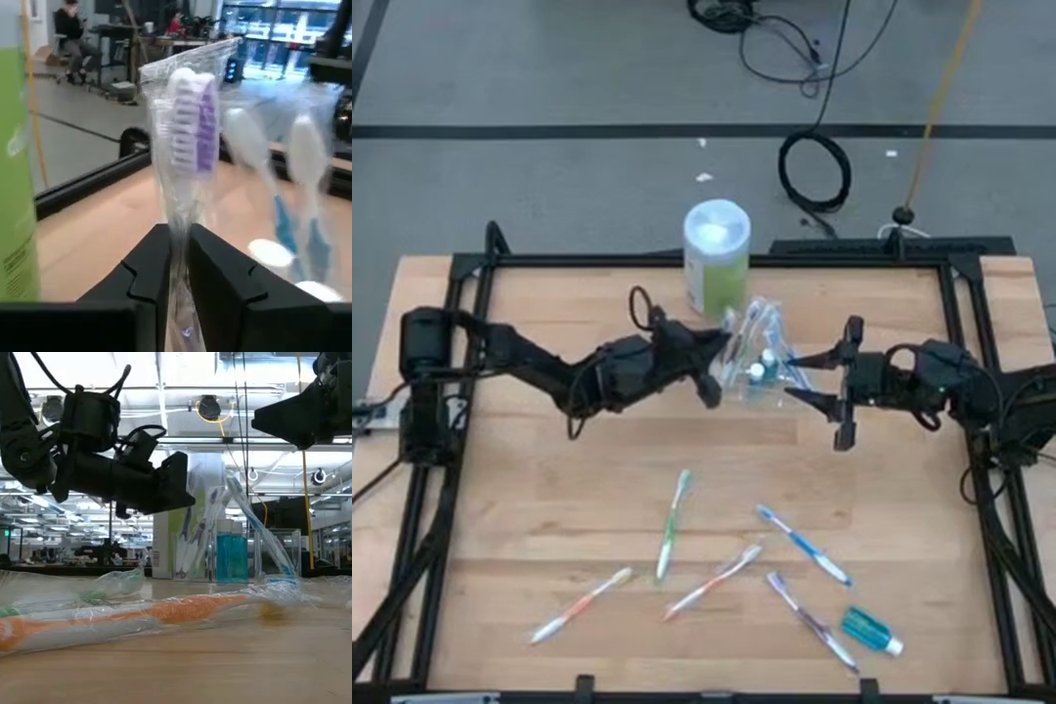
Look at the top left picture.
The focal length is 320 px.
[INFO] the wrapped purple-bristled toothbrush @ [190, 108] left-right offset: Right 0.004 m
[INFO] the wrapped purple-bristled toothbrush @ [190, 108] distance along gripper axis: 0.007 m
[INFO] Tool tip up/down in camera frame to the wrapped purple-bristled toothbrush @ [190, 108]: Up
